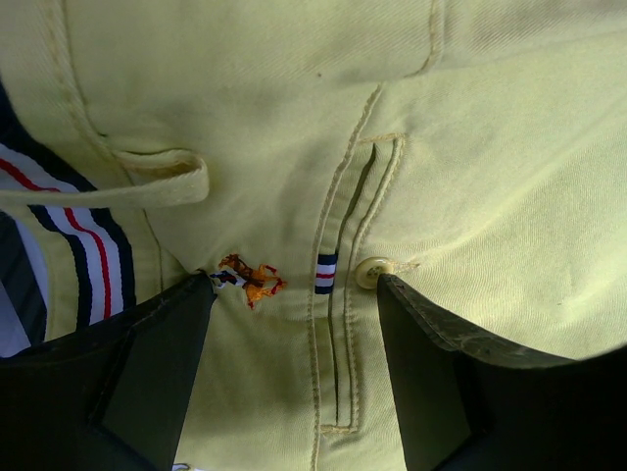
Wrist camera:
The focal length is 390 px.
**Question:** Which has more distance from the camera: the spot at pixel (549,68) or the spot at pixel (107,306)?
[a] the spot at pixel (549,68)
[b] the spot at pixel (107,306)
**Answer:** b

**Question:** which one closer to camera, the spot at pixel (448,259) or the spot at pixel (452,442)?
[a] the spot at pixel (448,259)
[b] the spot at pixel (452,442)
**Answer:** b

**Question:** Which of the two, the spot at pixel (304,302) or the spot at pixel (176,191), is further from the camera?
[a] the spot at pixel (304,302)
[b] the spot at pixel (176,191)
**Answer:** a

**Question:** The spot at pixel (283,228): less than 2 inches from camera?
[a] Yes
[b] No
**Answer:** b

